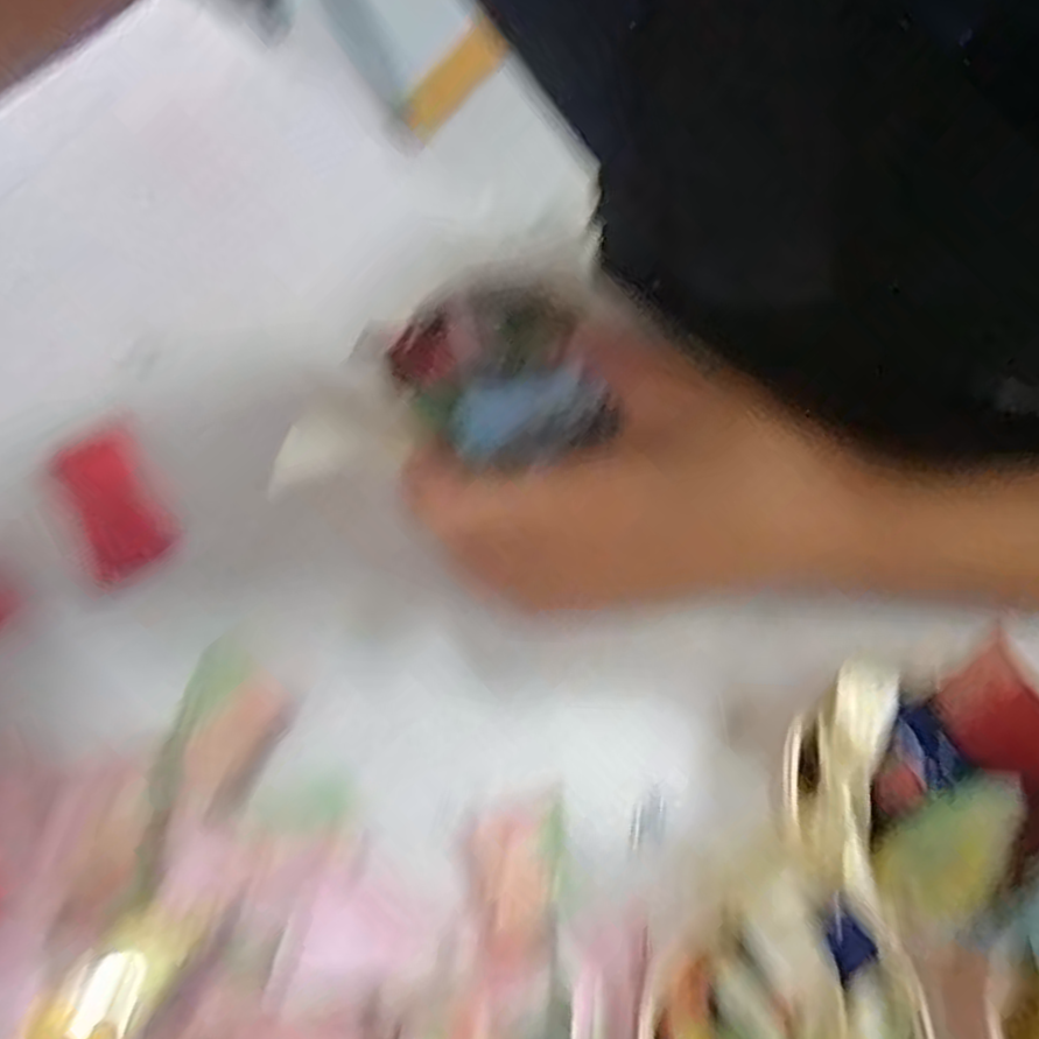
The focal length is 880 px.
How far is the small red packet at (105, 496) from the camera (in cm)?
34.7
